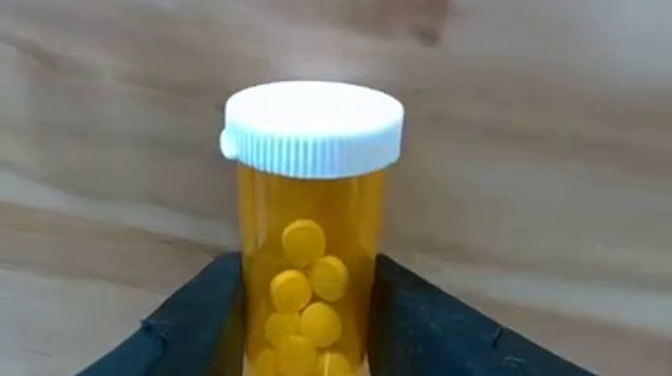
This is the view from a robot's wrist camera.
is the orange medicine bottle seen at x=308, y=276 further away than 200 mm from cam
nope
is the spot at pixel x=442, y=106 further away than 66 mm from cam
yep
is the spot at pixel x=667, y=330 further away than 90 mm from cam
yep
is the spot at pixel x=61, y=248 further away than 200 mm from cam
nope
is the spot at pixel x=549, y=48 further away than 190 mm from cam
nope
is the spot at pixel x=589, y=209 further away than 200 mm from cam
nope
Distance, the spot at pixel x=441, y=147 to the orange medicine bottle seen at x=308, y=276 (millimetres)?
34 mm
